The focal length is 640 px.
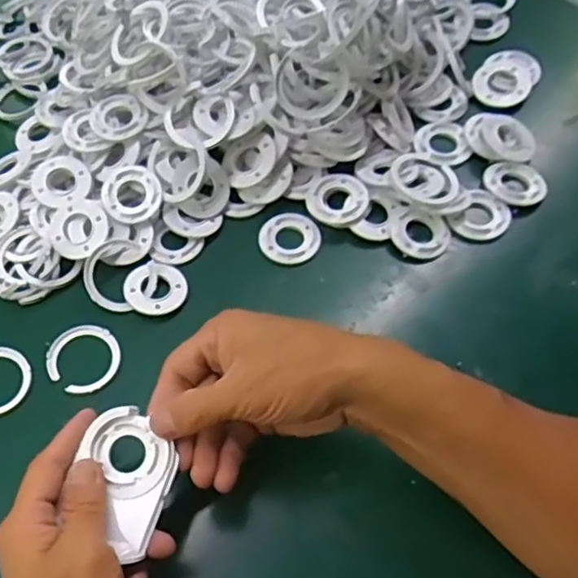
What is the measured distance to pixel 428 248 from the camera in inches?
19.03

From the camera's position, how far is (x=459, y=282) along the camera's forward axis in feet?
1.57

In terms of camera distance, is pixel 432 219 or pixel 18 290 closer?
pixel 18 290

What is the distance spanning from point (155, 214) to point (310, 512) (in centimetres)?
24.6

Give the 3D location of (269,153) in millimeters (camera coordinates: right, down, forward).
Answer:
(-17, -98, 491)

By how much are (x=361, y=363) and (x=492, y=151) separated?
0.27 meters

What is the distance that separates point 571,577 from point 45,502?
27.8 centimetres

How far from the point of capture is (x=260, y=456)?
0.40 m

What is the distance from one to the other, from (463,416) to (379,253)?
18.0 centimetres

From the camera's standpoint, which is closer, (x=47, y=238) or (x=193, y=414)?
(x=193, y=414)

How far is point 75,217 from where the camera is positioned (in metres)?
0.46

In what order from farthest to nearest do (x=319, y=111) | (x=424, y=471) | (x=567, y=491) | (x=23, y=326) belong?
(x=319, y=111), (x=23, y=326), (x=424, y=471), (x=567, y=491)

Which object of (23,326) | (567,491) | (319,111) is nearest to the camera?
(567,491)

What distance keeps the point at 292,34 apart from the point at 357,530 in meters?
0.35

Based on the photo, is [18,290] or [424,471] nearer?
[424,471]

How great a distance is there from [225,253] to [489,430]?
232 millimetres

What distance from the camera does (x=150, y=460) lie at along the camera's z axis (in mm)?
342

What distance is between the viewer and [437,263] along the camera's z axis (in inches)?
18.95

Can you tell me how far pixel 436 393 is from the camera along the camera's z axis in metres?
0.33

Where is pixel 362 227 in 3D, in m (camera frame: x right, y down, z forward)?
(0.052, -0.043, 0.486)

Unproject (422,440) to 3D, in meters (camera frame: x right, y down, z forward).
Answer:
(0.069, 0.081, 0.342)

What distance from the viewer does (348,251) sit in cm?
48.6

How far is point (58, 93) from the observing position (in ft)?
1.74
